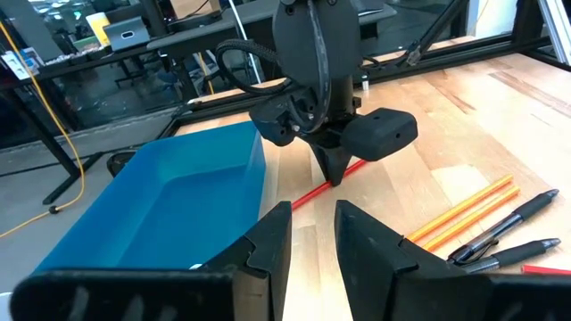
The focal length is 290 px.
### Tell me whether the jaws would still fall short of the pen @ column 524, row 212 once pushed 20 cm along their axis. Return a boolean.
false

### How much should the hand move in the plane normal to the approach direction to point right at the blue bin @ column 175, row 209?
left by 16.5 cm, down by 13.8 cm

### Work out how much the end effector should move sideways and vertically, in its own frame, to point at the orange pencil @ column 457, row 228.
right by 14.4 cm, down by 9.1 cm

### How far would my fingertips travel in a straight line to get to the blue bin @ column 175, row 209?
33.1 cm

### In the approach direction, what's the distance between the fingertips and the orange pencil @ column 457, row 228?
13.1 cm

